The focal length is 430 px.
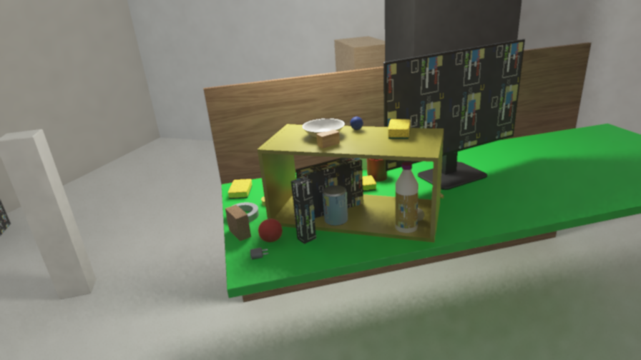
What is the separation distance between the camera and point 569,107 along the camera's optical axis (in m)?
2.20

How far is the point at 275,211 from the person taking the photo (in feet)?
4.70

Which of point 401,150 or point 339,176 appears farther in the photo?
point 339,176

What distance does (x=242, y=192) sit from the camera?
1.59 meters

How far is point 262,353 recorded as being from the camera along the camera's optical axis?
1.90m

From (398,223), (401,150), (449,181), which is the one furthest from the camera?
(449,181)

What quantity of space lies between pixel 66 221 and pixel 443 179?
1.87 meters

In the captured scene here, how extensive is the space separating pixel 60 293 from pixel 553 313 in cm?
250.6

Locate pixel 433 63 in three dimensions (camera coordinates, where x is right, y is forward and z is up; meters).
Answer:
(0.370, 1.417, 0.384)

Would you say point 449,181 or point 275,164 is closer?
point 275,164

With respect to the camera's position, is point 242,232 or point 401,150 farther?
point 242,232

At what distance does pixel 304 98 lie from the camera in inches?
73.45

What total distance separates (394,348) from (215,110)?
1277 millimetres

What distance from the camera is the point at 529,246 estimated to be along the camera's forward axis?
2.48 m

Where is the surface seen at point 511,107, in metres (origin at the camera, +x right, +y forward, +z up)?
(0.728, 1.647, 0.277)

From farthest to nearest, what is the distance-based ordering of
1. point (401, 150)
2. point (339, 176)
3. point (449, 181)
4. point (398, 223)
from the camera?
point (449, 181) > point (339, 176) > point (398, 223) > point (401, 150)

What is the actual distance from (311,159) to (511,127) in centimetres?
85.0

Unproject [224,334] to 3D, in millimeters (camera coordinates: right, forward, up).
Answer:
(-451, 2022, -726)

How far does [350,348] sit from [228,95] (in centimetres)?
121.2

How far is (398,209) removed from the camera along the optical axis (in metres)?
1.27

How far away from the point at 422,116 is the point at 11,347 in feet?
7.07

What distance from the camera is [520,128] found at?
218.1 cm

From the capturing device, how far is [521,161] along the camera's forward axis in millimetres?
1726
